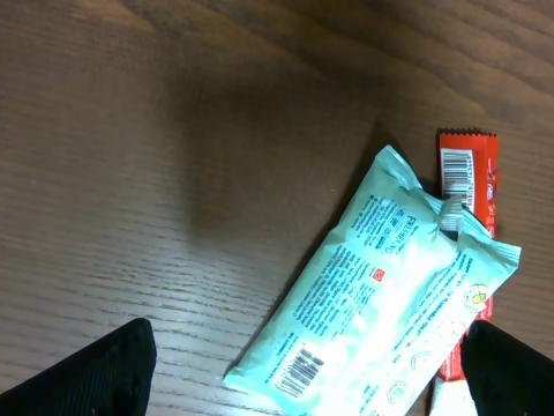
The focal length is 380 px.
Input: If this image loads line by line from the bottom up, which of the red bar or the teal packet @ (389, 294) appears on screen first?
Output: the teal packet
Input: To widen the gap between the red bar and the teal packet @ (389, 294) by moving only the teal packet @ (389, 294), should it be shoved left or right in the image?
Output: left
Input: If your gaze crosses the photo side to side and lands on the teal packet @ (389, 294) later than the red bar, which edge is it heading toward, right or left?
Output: left
